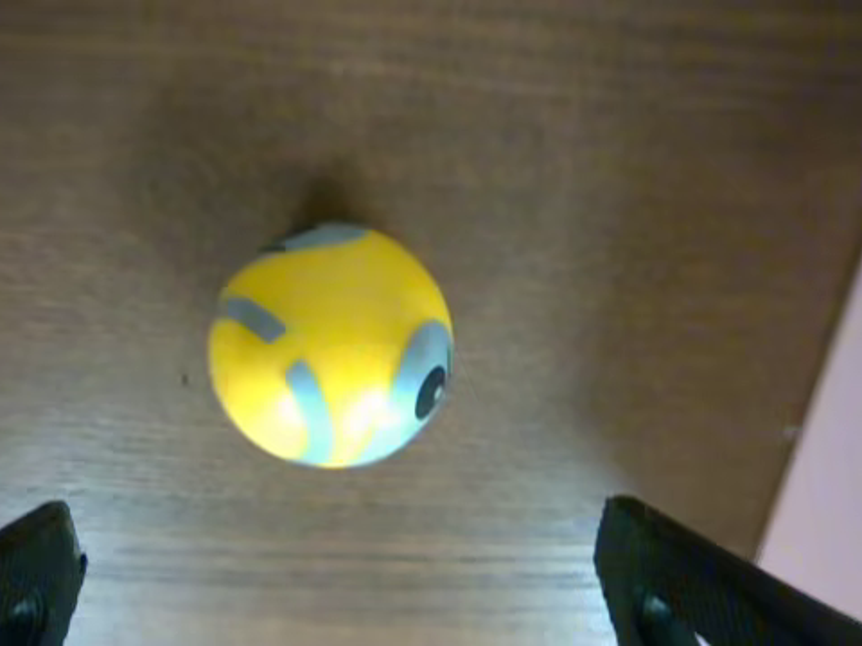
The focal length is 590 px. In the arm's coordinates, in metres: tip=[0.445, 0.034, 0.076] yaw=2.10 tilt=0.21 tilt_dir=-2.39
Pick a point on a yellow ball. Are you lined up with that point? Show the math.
Yellow ball: at (333, 341)
Where the gripper would land: (348, 449)
Error right in the image ≈ -0.004 m
Error up in the image ≈ 0.023 m
Image right, in the arm's axes = (cos(yaw), sin(yaw)) = (cos(2.10), sin(2.10)) = (-0.505, 0.863)
Image up, in the arm's axes = (-sin(yaw), cos(yaw)) = (-0.863, -0.505)
Move = error right · image right + error up · image up = -0.004 · (-0.505, 0.863) + 0.023 · (-0.863, -0.505) = (-0.018, -0.015) m
Goal = tip + move = (0.445, 0.034) + (-0.018, -0.015) = (0.427, 0.019) m
Distance to move = √((-0.018)² + (-0.015)²) = 0.023 m
Lined up (within 0.02 m)? 0.023 ≥ 0.02, so no
